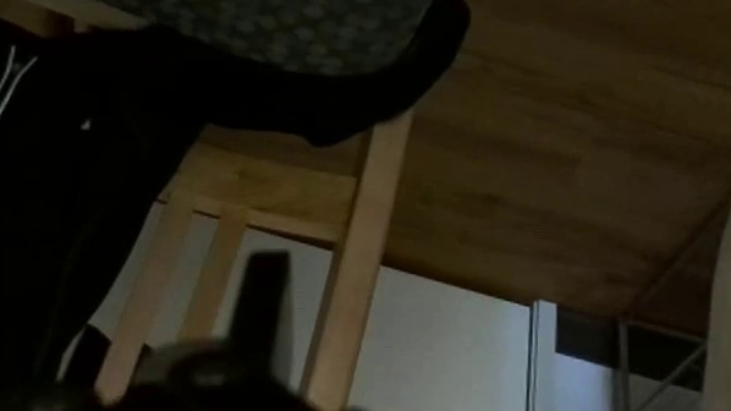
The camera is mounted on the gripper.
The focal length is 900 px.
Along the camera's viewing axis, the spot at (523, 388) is 158.1 centimeters out.
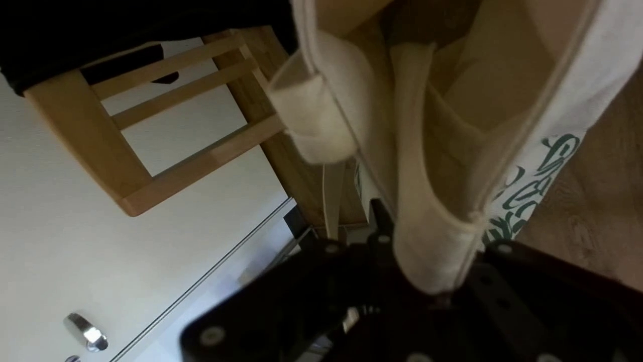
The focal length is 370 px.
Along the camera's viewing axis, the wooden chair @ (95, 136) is 48.1 centimeters out.
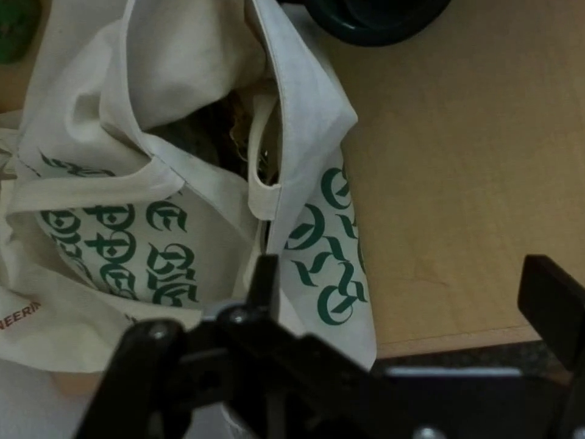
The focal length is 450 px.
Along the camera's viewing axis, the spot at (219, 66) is 29.5 centimeters out.
